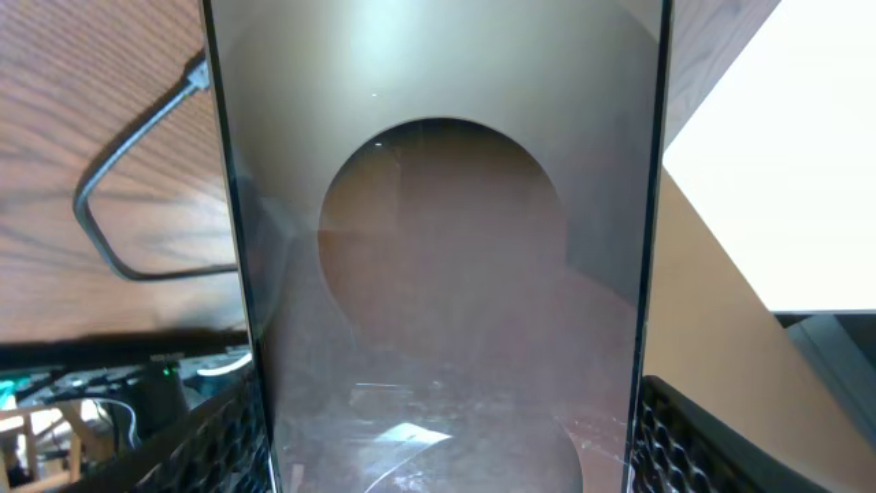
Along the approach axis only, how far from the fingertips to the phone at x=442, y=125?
12 mm.
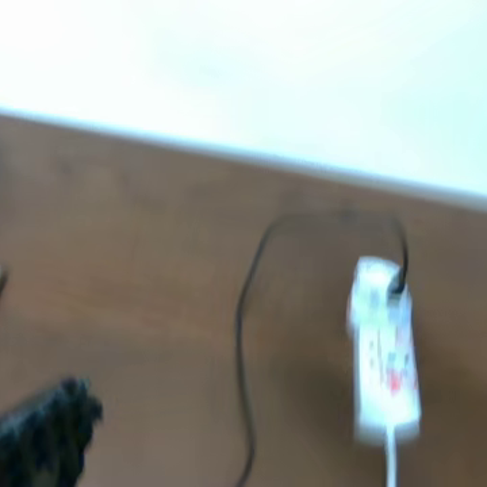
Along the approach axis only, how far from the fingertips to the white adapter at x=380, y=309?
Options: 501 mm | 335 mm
335 mm
